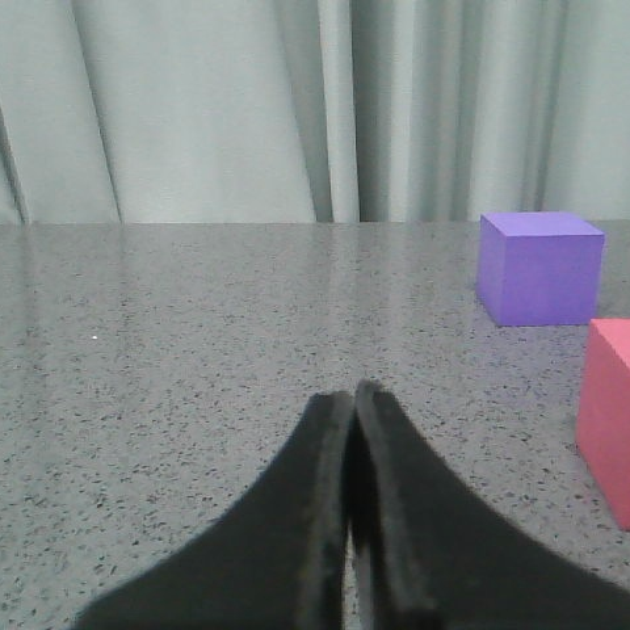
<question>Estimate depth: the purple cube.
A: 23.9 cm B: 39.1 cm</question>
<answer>B: 39.1 cm</answer>
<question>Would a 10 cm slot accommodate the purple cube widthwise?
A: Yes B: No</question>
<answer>A: Yes</answer>
